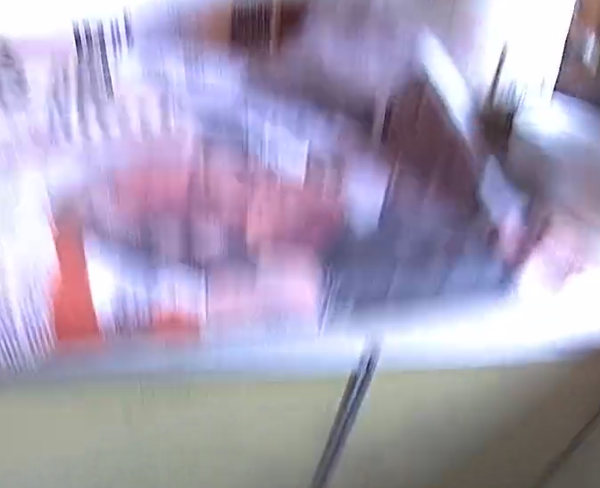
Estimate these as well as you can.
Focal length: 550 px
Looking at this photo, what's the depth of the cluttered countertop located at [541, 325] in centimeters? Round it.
40
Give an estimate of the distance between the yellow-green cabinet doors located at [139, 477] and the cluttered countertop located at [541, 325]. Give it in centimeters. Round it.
36
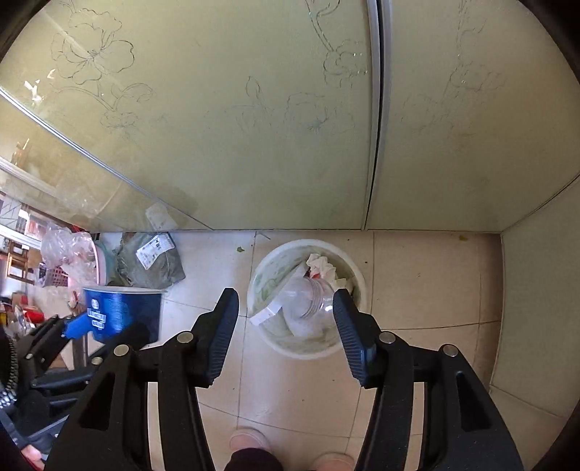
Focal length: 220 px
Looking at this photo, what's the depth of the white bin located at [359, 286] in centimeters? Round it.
30
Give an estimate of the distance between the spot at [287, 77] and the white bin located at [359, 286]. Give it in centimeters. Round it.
27
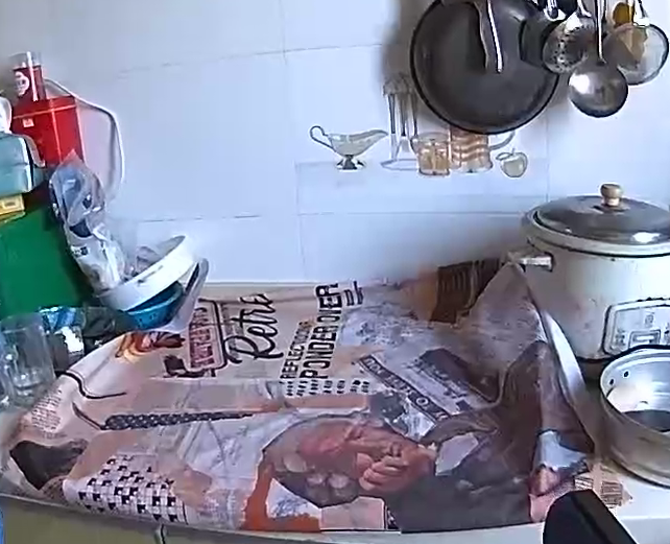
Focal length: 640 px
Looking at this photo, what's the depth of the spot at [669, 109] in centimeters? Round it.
98
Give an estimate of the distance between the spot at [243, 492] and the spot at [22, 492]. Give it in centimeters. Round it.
30
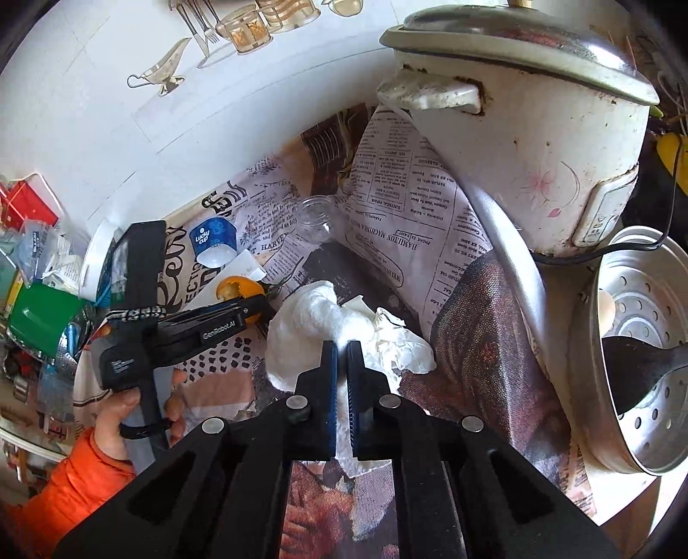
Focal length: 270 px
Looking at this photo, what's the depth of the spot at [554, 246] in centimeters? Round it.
16
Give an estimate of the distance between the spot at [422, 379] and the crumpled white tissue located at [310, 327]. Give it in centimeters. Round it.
12
